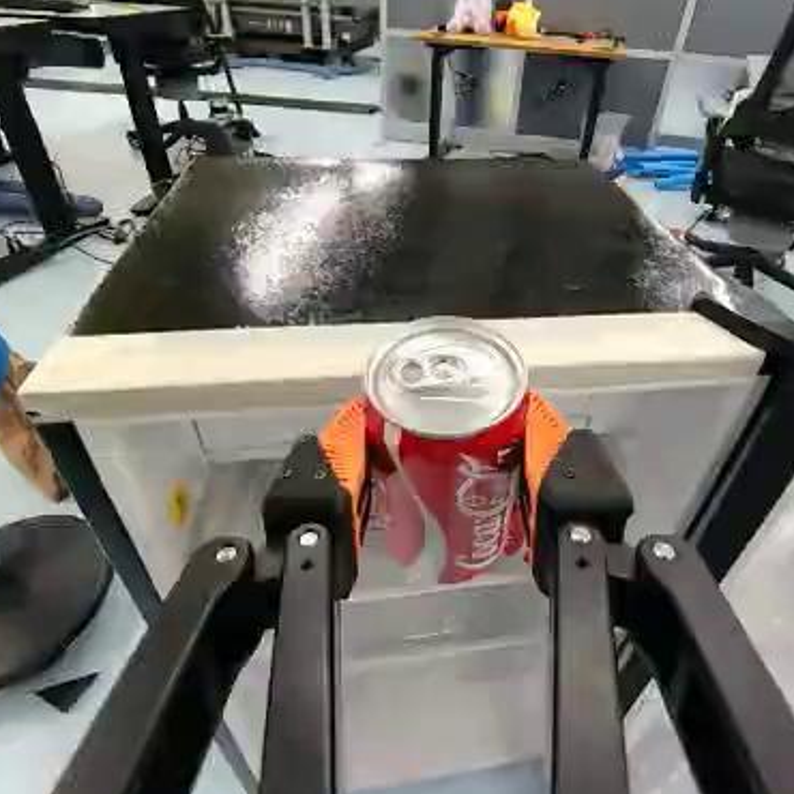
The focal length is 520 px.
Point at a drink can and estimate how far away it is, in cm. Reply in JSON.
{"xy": [453, 468], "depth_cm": 16.7}
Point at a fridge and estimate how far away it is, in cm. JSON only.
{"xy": [380, 252], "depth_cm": 40.9}
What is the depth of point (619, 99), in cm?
295.1
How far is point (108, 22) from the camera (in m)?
1.56
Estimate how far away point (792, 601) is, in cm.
31.1
